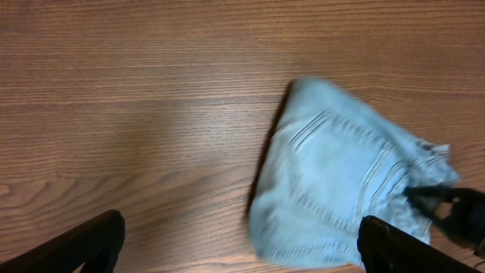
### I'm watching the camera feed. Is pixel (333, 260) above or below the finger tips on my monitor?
below

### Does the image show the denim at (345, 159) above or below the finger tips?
above

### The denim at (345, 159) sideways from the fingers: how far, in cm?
14.9 cm to the right

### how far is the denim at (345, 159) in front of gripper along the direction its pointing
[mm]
235 mm

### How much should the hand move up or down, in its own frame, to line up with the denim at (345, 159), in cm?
11.4 cm down

